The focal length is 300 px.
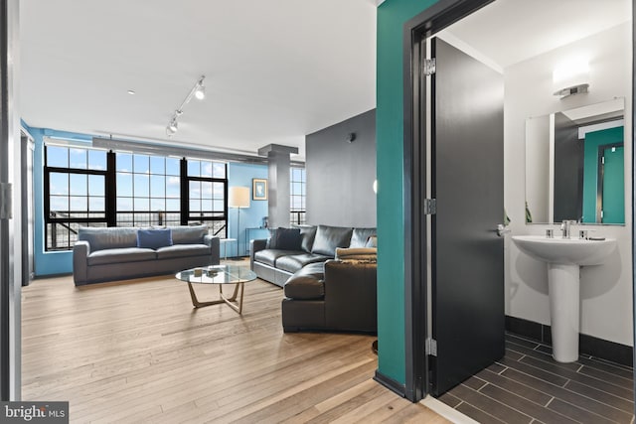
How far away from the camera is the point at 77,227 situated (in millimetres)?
5605

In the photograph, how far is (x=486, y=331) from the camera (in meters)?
2.12

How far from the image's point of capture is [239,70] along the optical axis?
10.0ft

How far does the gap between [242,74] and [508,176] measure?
2855 mm

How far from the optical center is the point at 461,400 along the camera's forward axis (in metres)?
1.78

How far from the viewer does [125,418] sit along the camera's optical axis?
1.63 metres

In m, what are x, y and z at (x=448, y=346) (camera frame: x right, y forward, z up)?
(0.81, 1.85, -0.83)

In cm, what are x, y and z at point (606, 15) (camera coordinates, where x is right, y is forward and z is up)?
(199, 207, 136)

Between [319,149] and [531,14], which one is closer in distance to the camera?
[531,14]

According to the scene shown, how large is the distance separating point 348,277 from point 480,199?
49.2 inches

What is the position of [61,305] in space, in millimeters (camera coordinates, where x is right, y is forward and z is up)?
(-3052, 3559, -1110)

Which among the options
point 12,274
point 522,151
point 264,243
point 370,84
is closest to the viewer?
point 12,274

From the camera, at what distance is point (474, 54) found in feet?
8.44

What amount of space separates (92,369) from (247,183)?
5.72 meters

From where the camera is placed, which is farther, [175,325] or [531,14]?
[175,325]

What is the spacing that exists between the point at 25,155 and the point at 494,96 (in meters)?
6.10

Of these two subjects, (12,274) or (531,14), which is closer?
(12,274)

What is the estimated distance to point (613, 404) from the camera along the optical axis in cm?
172

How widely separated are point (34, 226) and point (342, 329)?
17.8 ft

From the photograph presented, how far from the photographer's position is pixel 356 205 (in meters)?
4.77

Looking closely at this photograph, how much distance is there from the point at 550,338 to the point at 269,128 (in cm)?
466

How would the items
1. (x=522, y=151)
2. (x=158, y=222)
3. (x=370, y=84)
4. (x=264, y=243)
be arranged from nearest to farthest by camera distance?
(x=522, y=151)
(x=370, y=84)
(x=264, y=243)
(x=158, y=222)

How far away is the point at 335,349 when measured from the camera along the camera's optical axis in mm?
2447
